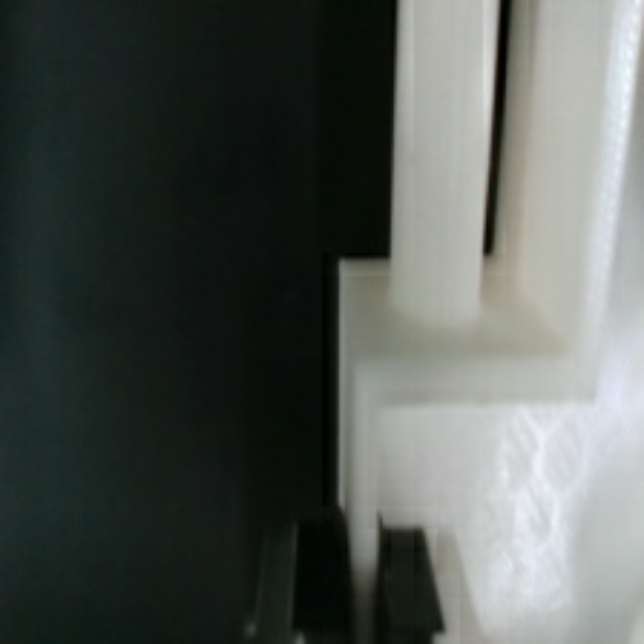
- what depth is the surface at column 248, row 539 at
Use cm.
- about 10.5 cm
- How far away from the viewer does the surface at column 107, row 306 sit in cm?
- about 9.3 cm
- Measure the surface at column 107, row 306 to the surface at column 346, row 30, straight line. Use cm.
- about 5.7 cm
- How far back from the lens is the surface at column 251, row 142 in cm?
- about 8.8 cm
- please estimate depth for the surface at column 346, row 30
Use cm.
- about 8.5 cm
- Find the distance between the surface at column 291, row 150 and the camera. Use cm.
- about 8.8 cm
